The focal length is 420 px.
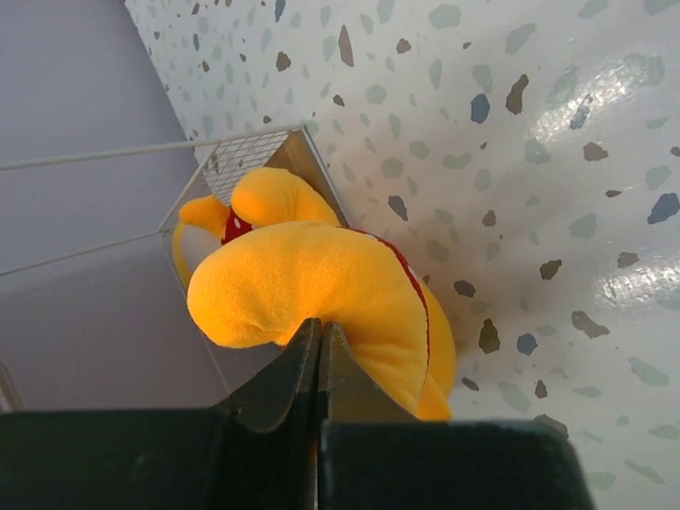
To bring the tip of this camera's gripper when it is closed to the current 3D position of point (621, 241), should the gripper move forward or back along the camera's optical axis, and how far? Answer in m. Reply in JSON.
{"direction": "forward", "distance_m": 0.054}

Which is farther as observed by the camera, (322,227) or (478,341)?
(478,341)

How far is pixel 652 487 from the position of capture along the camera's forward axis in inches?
9.01

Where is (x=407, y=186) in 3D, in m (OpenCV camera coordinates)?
(0.042, -0.050, 0.286)

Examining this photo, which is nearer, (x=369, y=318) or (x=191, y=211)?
(x=369, y=318)

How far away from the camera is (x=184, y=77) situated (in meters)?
0.461

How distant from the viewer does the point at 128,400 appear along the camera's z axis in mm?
401

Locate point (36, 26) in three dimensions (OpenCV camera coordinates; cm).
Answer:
(-35.6, -26.7, 47.2)

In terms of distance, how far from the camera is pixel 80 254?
41.9 centimetres

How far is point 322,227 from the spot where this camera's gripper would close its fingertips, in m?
0.040

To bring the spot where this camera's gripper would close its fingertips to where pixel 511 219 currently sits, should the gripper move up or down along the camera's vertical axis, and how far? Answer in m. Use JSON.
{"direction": "up", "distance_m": 0.047}

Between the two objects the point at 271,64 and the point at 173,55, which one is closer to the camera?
the point at 271,64

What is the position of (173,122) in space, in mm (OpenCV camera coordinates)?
(-217, -170, 517)

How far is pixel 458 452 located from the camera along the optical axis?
32mm

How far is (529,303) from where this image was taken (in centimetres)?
24.8

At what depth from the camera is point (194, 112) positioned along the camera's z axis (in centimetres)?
46.7

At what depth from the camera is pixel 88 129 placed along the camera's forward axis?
465mm

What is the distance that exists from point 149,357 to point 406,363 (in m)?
0.358

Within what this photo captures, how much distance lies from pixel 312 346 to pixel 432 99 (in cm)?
19.5

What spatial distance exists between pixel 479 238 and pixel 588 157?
0.252 ft

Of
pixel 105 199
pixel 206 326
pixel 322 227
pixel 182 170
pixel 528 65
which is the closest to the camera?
pixel 206 326

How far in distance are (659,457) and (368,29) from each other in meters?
0.304

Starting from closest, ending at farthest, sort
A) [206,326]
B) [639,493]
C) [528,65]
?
[206,326] < [528,65] < [639,493]

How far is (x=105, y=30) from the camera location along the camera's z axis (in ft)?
1.683

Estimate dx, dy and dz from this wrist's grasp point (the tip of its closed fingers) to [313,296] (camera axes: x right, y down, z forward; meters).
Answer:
(-0.003, -0.011, -0.002)

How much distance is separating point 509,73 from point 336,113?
0.444 ft

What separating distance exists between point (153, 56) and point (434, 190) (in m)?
0.421
